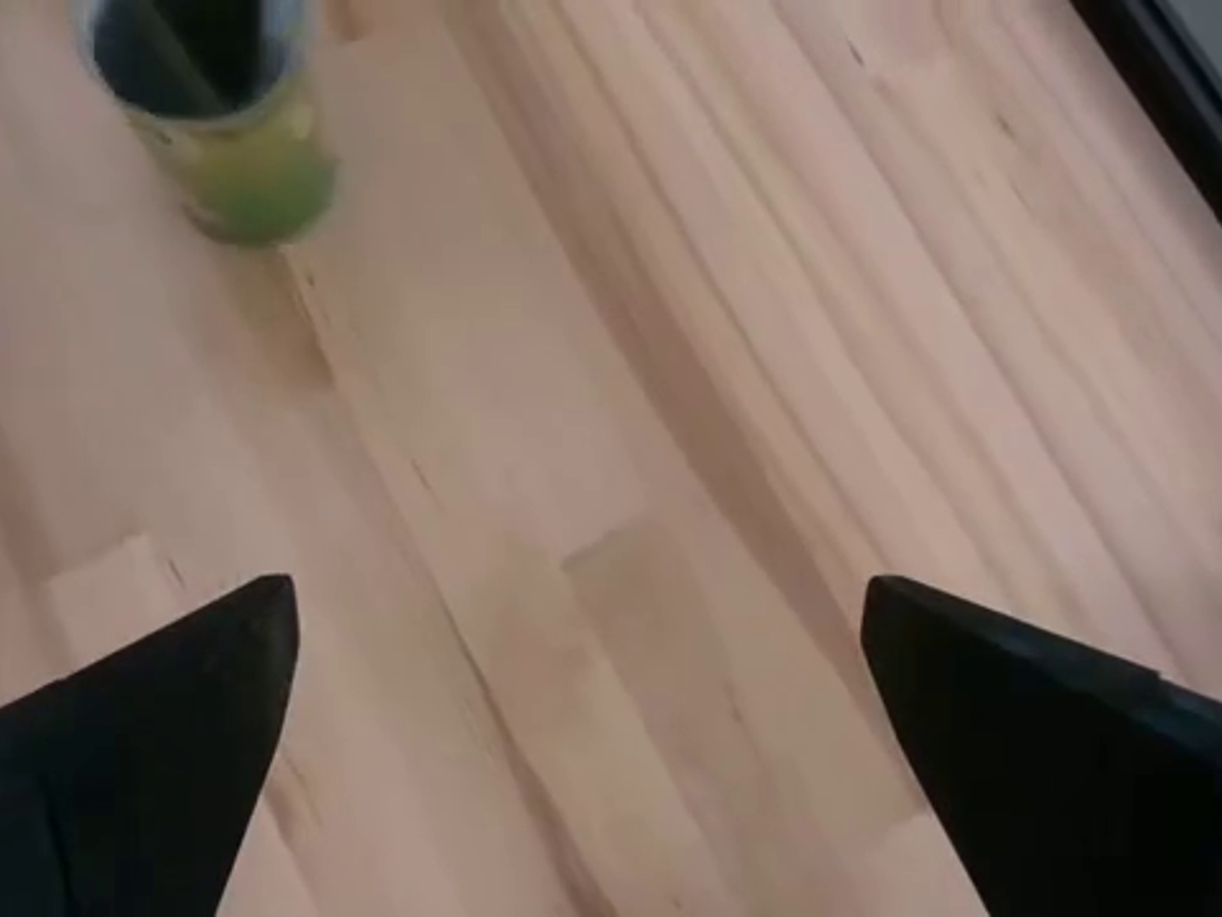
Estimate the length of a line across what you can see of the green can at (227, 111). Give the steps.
Physical size ≈ 5.6 cm
Opposite edges: (137, 130), (312, 95)
Size in the image = √((312 − 137)² + (130 − 95)²) = 178 px
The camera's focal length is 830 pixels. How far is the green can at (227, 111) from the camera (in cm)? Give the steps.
Depth = focal length × physical size / size in the image = 830 × 5.6 / 178 = 26.1 cm
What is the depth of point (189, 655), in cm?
8.0
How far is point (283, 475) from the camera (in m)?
0.328
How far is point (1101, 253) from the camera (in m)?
0.368
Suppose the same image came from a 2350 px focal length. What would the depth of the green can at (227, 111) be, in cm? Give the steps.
Depth = focal length × physical size / size in the image = 2350 × 5.6 / 178 = 73.9 cm
